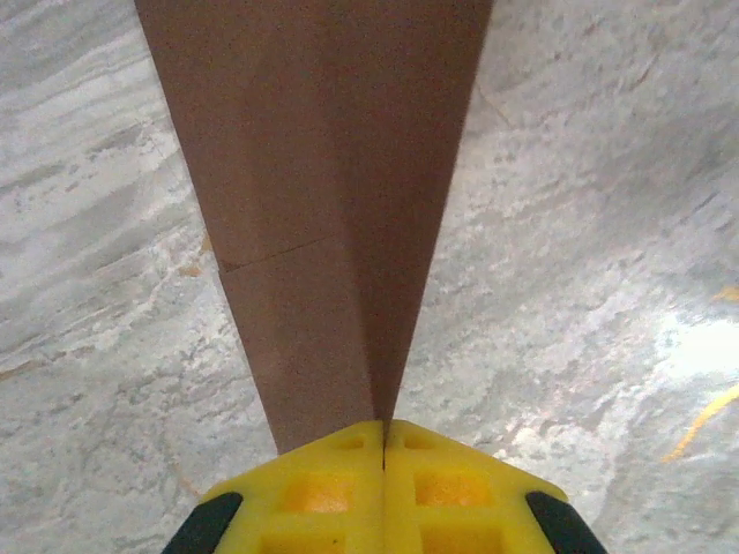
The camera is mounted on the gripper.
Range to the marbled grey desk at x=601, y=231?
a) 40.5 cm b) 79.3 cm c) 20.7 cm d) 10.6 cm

d)

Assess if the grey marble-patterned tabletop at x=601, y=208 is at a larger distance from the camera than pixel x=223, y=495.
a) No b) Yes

b)

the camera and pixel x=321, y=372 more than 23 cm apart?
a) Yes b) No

b)

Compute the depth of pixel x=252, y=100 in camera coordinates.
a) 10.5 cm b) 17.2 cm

a)

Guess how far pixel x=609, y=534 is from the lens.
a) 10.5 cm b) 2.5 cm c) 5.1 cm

a)

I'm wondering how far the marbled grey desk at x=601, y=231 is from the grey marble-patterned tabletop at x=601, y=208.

0.5 cm.

